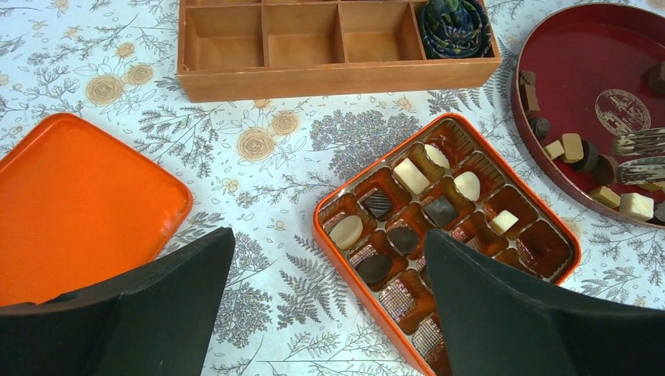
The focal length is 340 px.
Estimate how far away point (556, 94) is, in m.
0.41
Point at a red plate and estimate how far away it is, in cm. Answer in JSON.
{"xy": [592, 50], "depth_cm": 44.2}
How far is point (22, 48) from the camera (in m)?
0.38
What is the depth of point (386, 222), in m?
0.32
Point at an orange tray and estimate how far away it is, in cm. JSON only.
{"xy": [536, 247], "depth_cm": 32.9}
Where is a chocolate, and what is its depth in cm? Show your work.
Position in the image: (402, 236)
Endpoints: (395, 228), (413, 250)
Apparent size = √((413 − 395)² + (250 − 228)²) = 28 px
Physical size ≈ 2.7 cm
Depth = focal length × physical size ÷ apparent size = 340 × 2.7 ÷ 28 = 32.8 cm
